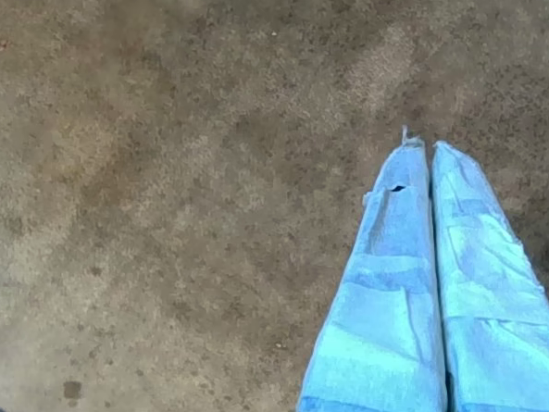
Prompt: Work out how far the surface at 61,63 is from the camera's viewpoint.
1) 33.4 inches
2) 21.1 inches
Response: 2

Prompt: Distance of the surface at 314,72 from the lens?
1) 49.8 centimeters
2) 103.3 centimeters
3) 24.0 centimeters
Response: 1

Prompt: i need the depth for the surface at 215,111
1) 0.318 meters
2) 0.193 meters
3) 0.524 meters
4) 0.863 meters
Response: 3

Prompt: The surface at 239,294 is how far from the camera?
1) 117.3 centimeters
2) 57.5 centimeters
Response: 2

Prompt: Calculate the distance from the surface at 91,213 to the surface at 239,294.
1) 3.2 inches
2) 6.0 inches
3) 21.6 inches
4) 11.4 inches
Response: 2

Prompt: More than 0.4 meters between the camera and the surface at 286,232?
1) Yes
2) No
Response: 1

